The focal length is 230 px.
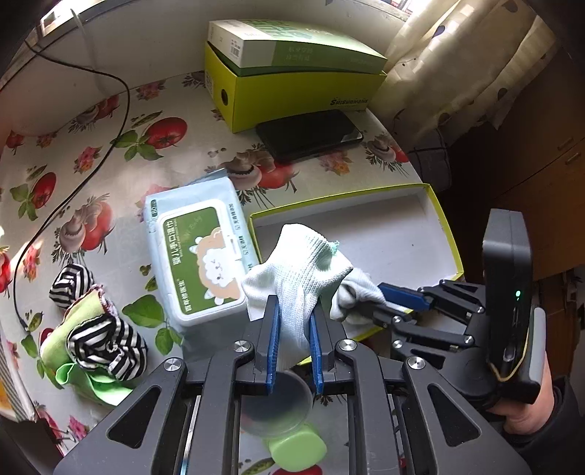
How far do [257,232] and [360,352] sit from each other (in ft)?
0.631

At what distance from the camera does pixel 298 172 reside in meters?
0.286

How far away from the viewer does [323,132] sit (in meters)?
0.308

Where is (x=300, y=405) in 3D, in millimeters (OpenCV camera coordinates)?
(8, 135, 155)

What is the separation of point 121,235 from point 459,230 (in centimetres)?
115.8

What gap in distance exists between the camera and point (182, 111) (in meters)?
0.278

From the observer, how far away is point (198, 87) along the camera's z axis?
0.990ft

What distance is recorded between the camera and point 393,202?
0.305 m

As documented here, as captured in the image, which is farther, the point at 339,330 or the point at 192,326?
the point at 192,326

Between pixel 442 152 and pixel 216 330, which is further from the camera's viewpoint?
pixel 442 152

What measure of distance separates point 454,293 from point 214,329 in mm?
215

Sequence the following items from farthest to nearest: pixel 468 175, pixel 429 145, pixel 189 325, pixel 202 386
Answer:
1. pixel 468 175
2. pixel 429 145
3. pixel 189 325
4. pixel 202 386

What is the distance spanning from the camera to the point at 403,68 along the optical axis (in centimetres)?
28.9

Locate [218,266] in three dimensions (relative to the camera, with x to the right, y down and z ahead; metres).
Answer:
(-0.055, 0.016, 0.164)

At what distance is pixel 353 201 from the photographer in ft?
0.901

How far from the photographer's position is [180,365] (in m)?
0.064

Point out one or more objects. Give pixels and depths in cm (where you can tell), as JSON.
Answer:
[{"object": "white knit glove", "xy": [307, 270], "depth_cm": 10.9}, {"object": "green cloth", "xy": [93, 382]}, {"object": "shallow yellow-rimmed box lid", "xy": [444, 234], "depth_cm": 29.5}, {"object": "yellow-green box", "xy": [292, 87], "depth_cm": 24.7}, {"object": "black cable", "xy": [87, 179]}, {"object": "black case", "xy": [311, 135], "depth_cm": 30.2}]

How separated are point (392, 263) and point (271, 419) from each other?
23.1cm
